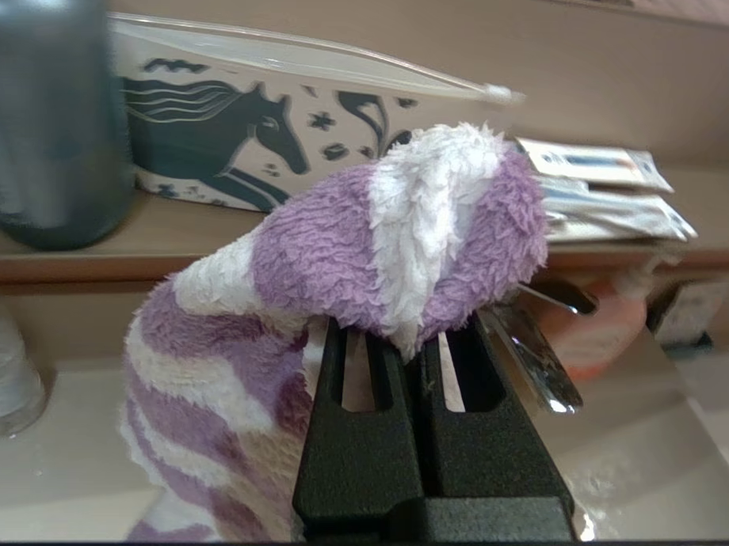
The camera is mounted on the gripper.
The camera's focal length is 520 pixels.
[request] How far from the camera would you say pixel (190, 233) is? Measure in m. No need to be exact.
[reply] 0.28
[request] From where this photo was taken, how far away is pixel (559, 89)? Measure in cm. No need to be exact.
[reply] 37
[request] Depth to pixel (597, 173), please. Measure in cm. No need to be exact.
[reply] 37
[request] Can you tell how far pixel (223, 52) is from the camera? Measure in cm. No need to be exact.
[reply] 22
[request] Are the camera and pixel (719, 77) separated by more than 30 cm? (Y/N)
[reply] Y
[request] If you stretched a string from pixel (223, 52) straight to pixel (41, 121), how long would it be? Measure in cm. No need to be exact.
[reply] 8
